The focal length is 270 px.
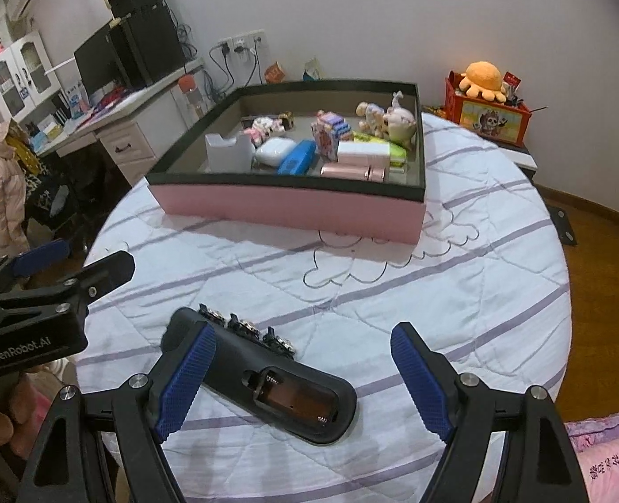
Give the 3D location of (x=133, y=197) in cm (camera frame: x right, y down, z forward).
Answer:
(-25.6, -7.9, 33.3)

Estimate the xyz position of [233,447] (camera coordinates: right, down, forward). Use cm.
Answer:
(-4.8, 12.7, 13.9)

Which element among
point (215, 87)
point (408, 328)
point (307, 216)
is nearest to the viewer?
point (408, 328)

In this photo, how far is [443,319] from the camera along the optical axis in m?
0.173

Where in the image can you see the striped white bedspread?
(462, 306)

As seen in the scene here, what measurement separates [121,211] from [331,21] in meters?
1.072

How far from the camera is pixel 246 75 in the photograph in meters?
1.093

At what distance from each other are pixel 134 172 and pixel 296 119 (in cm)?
104.4

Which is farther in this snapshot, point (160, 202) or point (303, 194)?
point (160, 202)

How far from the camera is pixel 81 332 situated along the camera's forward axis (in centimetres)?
7.5

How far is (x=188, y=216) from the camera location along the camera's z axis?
0.284 m

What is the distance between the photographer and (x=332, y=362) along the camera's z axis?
6.68 inches

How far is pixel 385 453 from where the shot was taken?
4.95 inches

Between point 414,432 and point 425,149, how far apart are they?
0.967 ft

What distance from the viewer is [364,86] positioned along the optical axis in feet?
1.064

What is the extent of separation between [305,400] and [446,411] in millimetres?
104

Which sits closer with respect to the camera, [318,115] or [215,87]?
[318,115]

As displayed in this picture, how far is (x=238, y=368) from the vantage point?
15.9cm
